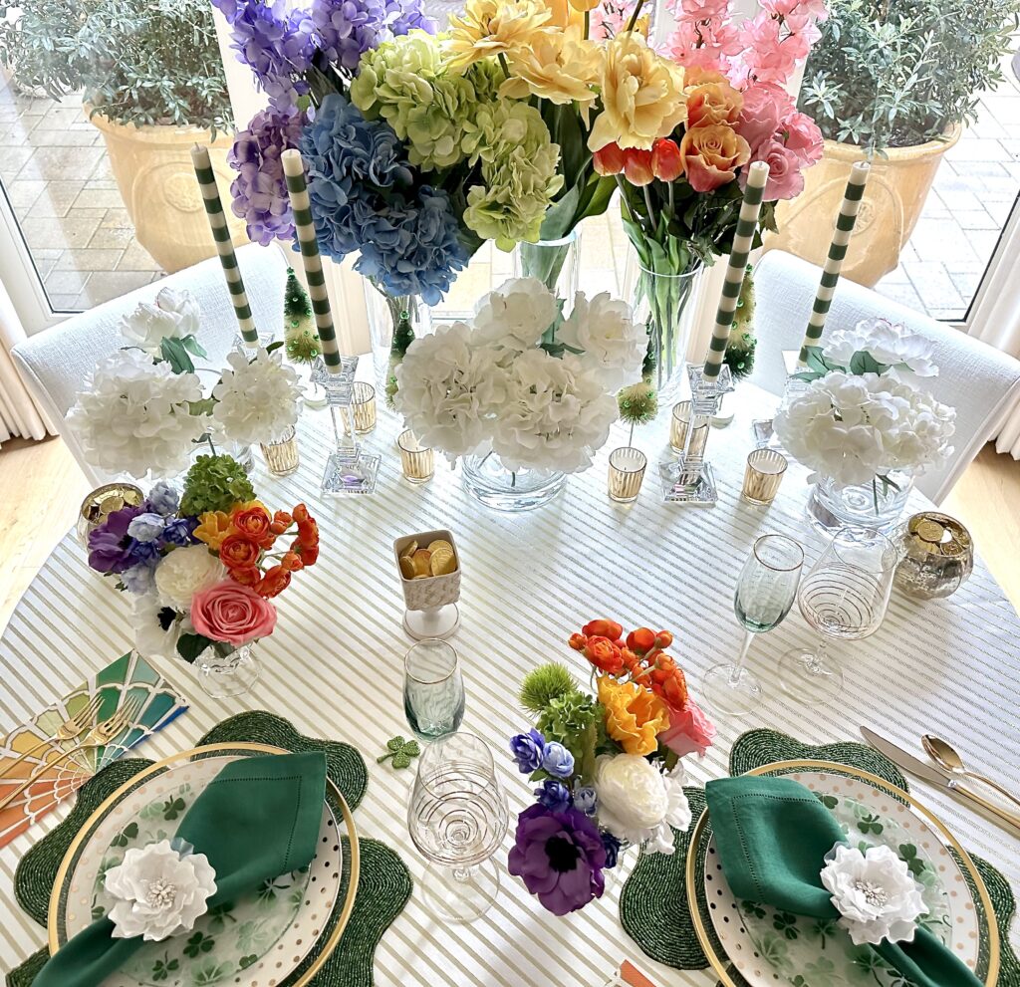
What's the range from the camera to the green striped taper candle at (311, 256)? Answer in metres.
1.53 metres
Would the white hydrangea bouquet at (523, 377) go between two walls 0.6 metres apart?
yes
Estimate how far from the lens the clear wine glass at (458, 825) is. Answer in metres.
1.35 metres
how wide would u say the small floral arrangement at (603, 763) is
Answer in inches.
6 inches
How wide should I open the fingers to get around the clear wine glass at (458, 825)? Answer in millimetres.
97 millimetres
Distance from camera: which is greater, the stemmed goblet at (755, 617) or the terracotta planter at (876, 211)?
the terracotta planter
